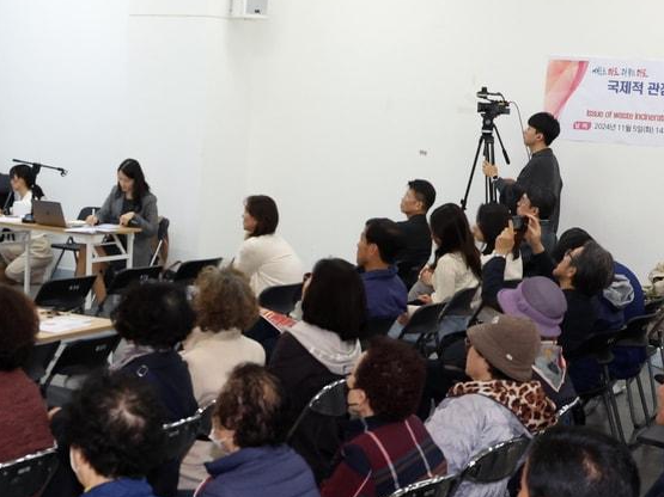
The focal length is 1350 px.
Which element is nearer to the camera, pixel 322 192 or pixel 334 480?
pixel 334 480

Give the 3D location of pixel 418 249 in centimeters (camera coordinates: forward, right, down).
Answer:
(835, 52, 1)

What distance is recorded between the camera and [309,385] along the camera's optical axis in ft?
16.2

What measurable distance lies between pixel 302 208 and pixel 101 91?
2113mm

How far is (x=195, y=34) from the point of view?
1090 cm

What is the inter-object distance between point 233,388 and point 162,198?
8.15 metres

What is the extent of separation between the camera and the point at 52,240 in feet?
34.9

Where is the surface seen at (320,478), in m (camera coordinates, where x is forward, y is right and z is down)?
(4.82, -0.04, 0.83)

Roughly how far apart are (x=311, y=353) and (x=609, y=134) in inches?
223

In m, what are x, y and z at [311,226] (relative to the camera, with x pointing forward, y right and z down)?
(11.42, -0.18, -0.18)

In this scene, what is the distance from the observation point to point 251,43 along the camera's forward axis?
11.4 meters

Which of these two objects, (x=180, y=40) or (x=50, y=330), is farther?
(x=180, y=40)

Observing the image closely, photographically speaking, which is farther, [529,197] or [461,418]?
[529,197]

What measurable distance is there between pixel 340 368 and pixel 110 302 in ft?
11.2

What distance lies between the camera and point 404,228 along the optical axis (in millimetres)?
8361

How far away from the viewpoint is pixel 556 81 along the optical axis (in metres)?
10.3

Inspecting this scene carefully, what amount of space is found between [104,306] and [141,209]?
2.27 metres

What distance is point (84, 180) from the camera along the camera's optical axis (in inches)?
471

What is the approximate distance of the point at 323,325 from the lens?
16.7ft

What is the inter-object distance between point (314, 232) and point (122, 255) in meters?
2.03

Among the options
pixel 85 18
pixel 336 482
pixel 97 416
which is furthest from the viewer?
pixel 85 18

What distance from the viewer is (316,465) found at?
4814mm

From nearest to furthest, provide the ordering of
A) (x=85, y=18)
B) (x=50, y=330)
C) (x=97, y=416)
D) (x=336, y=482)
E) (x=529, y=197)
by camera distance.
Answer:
(x=97, y=416) < (x=336, y=482) < (x=50, y=330) < (x=529, y=197) < (x=85, y=18)
